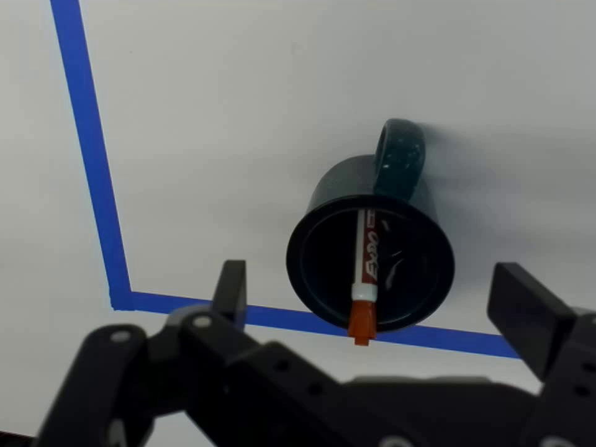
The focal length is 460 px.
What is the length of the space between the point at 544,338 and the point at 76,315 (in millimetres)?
467

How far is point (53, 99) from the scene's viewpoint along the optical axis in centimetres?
36.7

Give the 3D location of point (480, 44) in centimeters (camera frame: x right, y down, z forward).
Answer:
(11.8, -11.6, 30.0)

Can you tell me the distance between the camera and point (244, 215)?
389 mm

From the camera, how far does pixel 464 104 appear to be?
0.320 m

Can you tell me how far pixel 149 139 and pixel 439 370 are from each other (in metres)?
0.337

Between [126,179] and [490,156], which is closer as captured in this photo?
[490,156]

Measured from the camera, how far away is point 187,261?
42.1 cm

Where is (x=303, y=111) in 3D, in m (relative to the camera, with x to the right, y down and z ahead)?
(0.004, -0.083, 0.339)

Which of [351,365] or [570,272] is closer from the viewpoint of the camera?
[570,272]

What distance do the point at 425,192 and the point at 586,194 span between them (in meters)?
0.120

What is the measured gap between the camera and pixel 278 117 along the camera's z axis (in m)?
0.344

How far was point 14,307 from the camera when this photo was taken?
490 millimetres

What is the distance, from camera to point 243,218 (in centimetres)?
39.0

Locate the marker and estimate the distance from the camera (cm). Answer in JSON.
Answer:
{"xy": [368, 267], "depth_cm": 30.6}

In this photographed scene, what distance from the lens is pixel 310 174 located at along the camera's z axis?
36.2cm

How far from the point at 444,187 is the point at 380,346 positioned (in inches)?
6.69

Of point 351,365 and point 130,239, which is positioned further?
point 351,365
